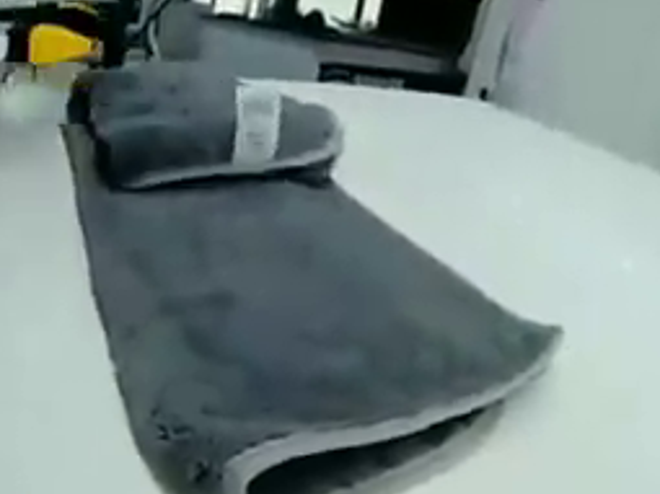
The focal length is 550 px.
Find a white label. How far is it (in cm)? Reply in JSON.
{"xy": [257, 104], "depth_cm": 34.0}
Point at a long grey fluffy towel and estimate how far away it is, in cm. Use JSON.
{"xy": [301, 358], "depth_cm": 20.0}
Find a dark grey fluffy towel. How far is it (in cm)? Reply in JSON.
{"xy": [164, 120], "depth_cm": 33.2}
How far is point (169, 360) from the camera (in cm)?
19.0
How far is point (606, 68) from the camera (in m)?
2.345
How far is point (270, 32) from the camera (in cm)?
251.3
